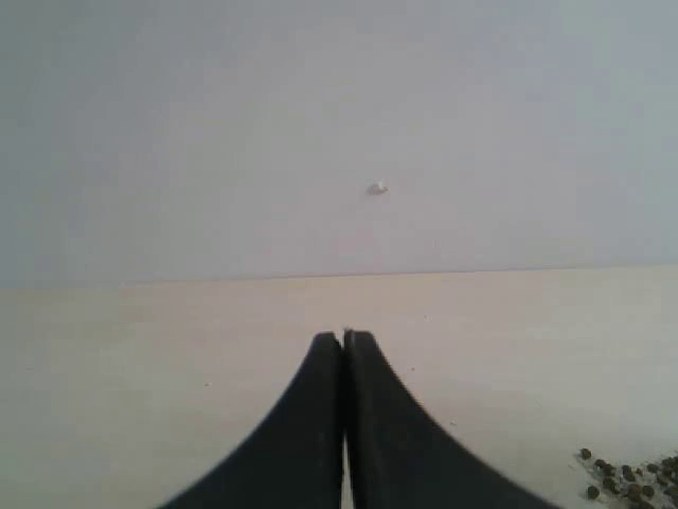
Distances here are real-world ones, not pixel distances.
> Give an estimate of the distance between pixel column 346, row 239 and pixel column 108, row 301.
30.3 cm
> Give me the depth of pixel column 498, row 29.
61.1 cm
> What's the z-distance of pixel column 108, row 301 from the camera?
63.3 cm
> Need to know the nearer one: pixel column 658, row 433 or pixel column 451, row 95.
pixel column 658, row 433
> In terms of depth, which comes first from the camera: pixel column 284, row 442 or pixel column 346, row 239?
pixel column 284, row 442
